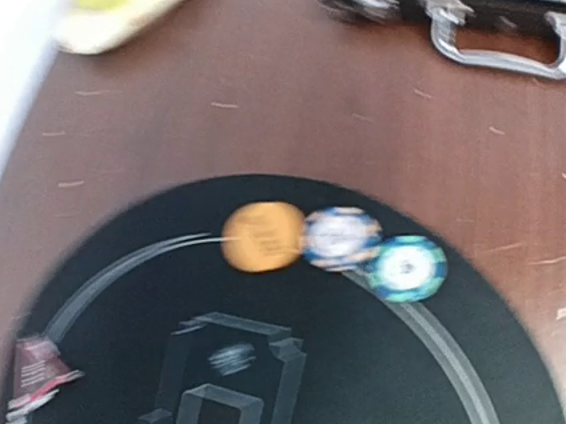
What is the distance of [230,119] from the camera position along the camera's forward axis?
1.215ft

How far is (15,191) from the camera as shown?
0.453 m

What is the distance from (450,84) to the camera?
12.25 inches

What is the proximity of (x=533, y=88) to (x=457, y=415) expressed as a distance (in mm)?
233

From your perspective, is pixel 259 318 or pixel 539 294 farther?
pixel 259 318

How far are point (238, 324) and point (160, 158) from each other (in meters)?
0.169

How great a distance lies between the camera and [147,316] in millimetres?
324

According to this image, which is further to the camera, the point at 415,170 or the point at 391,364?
the point at 415,170

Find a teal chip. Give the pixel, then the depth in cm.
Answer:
(410,268), 26.5 cm

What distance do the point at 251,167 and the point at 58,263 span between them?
0.206 m

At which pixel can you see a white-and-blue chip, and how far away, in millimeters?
(343, 238), 286 millimeters

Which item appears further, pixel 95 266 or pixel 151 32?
pixel 151 32

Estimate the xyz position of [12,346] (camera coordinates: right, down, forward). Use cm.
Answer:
(-26.5, 12.5, 37.0)

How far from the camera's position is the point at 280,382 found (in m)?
0.271

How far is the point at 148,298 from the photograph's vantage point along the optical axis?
330mm

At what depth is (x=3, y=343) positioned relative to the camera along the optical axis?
0.378 meters

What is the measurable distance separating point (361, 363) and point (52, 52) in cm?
55.7

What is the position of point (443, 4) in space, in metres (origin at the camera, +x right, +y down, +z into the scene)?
(0.120, -0.159, 0.303)

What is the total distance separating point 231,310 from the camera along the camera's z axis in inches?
11.89
